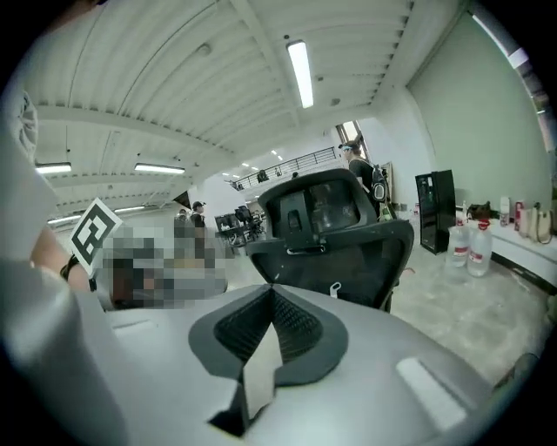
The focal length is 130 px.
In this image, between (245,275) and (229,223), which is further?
(229,223)

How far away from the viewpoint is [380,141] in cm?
247.4

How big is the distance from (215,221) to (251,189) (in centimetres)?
211.6

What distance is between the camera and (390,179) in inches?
99.78

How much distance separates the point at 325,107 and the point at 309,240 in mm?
3252

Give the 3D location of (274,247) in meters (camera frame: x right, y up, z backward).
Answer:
(-0.004, -0.085, -0.372)

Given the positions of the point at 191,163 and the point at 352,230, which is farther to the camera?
the point at 191,163

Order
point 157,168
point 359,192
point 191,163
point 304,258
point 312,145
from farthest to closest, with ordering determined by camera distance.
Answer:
point 312,145 > point 191,163 > point 157,168 > point 304,258 > point 359,192

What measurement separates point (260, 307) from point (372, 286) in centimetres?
42.3

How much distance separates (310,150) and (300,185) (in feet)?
22.587

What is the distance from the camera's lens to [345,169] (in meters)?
0.262

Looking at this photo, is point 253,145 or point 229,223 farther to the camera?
point 229,223

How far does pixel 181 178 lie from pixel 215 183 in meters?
1.259

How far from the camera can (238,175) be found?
5522 mm

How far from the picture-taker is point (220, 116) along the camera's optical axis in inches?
70.71

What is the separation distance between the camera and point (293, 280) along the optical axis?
1.469ft

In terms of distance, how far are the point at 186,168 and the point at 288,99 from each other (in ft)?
9.990

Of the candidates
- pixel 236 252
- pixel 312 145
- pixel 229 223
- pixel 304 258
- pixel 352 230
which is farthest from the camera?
pixel 312 145

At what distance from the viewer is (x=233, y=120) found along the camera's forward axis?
79.63 inches

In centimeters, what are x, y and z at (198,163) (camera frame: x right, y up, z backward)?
(-206.3, 147.2, -306.6)

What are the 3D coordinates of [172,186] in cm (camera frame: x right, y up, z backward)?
(-358.0, 109.2, -379.8)

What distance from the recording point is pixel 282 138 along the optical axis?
297.9cm

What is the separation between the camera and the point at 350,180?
284 millimetres
